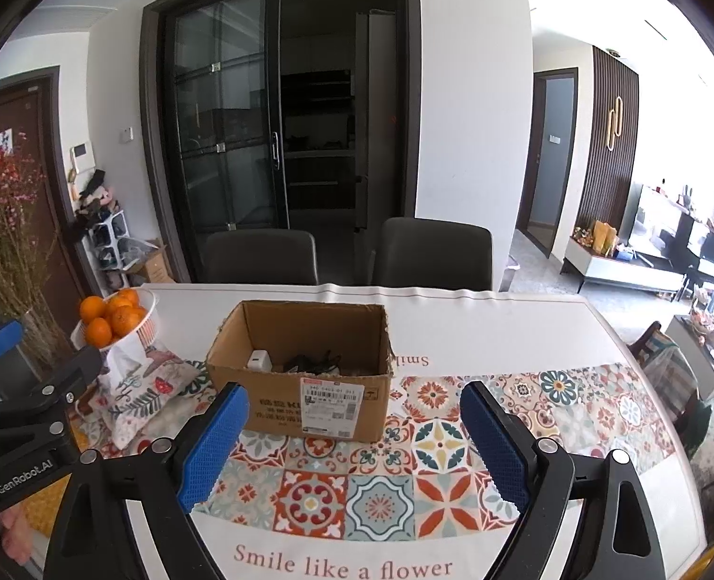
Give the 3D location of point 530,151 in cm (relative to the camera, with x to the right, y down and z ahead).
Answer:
(219.8, -179.2, 293.9)

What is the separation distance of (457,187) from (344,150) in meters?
2.15

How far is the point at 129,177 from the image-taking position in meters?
1.37

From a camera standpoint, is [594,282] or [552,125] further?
[552,125]

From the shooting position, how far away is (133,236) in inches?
62.67

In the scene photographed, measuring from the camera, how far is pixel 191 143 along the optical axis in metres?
1.39

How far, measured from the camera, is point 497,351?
56.1 cm

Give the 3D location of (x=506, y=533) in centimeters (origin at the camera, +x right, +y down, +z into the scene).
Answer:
(20.7, 32.7, 25.3)

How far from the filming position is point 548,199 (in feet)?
10.60

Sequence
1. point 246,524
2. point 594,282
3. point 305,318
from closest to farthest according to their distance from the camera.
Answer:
point 246,524 → point 305,318 → point 594,282

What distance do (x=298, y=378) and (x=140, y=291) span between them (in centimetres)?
62.4

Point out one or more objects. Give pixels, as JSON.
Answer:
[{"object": "cardboard box", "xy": [302, 372]}]

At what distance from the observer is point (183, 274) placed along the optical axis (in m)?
1.81

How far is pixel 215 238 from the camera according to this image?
820 millimetres

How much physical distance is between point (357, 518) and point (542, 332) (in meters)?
0.58

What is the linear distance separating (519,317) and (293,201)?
326.0 centimetres

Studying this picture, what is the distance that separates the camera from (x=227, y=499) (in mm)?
305

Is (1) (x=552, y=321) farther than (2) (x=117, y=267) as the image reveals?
No
